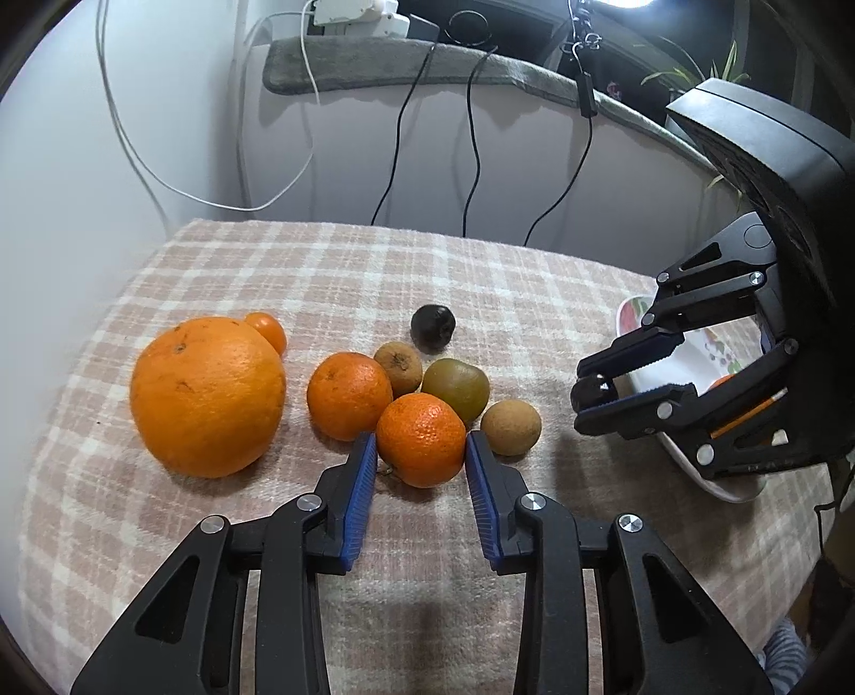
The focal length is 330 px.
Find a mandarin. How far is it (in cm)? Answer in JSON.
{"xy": [422, 439], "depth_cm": 11.6}
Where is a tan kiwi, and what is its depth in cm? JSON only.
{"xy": [509, 426], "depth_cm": 14.0}
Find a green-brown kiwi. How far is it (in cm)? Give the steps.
Location: (455, 388)
Edge pixels: (430, 365), (485, 407)
Size in pixels = √((485 − 430)² + (407 − 365)²) = 69 px
Real size ≈ 3.3 cm
Distance from the camera = focal length × real size ÷ size in pixels = 330 × 3.3 ÷ 69 = 15.8 cm
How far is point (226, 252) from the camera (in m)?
0.23
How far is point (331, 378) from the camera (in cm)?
13.3
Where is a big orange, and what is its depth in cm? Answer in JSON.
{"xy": [206, 395], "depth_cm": 9.6}
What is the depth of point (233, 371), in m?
0.10
